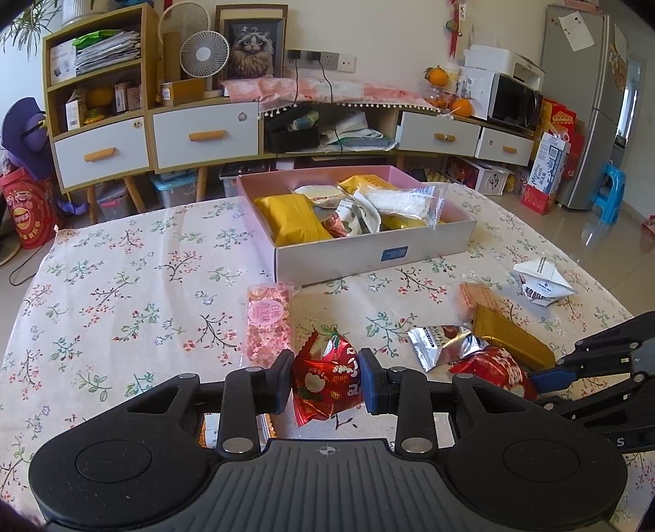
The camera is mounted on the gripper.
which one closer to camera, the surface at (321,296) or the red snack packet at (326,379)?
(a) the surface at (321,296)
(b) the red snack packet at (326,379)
b
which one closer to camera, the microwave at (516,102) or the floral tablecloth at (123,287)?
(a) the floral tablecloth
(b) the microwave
a
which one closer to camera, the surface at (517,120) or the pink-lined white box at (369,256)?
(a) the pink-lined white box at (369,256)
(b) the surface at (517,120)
a
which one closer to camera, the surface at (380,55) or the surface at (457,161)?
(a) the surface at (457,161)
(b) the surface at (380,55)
b
